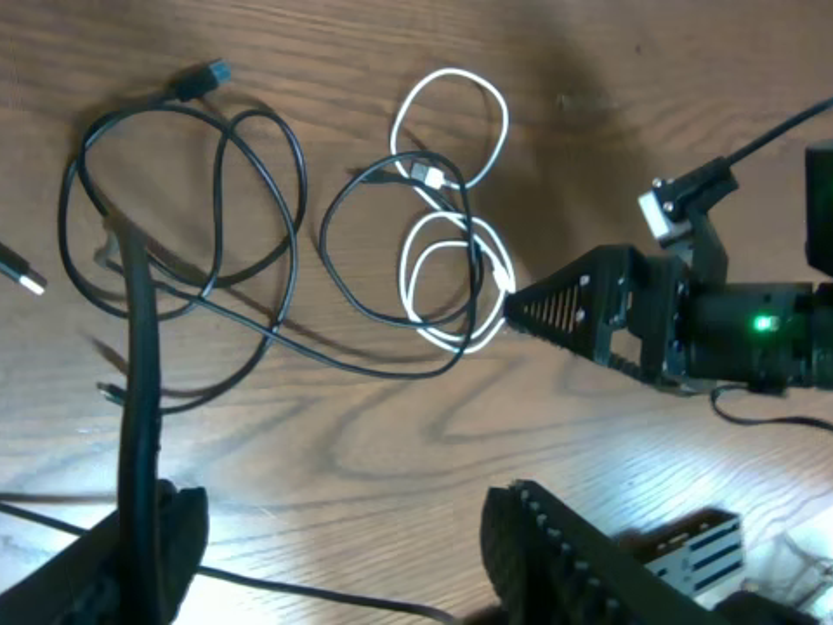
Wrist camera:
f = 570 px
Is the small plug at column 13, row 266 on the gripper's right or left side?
It's left for the small plug at column 13, row 266.
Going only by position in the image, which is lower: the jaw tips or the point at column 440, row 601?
The point at column 440, row 601 is lower in the image.
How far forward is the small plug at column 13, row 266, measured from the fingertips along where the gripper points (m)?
Roughly 0.22 metres.
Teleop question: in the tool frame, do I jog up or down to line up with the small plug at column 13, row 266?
Move the gripper down.
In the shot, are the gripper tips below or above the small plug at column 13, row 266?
The gripper tips appear below the small plug at column 13, row 266 in the shot.
